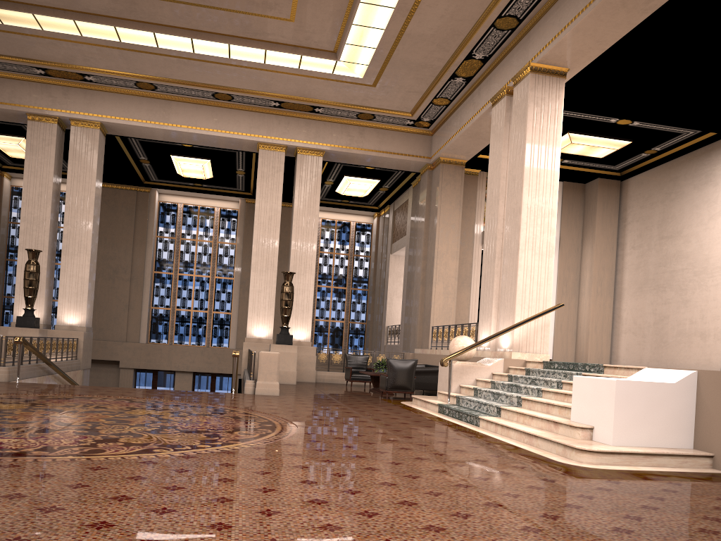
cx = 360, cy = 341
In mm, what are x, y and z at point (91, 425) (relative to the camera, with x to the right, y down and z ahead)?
(-2770, 857, 6380)

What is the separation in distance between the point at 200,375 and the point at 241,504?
20.2 m

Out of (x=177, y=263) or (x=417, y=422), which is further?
(x=177, y=263)

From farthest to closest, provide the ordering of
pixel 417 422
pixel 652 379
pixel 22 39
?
1. pixel 22 39
2. pixel 417 422
3. pixel 652 379

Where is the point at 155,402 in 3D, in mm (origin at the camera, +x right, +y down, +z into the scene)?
(-2969, 883, 9005)

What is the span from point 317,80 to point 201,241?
1038cm

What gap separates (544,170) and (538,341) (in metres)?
3.14

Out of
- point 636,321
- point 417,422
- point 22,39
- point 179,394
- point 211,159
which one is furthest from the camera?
point 211,159

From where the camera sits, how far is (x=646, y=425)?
6294 mm

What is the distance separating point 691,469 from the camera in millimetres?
5963

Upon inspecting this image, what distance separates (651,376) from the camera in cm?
684

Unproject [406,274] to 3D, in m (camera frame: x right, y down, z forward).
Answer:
(1.48, -2.15, 19.84)

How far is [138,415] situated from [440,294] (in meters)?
10.9

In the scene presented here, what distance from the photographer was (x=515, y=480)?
4880 millimetres

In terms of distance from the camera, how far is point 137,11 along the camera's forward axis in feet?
40.9

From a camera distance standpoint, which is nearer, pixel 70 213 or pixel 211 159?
pixel 70 213

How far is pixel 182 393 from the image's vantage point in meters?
10.7

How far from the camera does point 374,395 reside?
1328cm

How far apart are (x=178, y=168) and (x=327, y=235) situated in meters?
6.62

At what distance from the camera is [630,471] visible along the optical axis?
18.5ft

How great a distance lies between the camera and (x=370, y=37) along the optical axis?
41.5ft

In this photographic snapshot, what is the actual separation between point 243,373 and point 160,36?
806cm

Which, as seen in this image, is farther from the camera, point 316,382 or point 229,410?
point 316,382
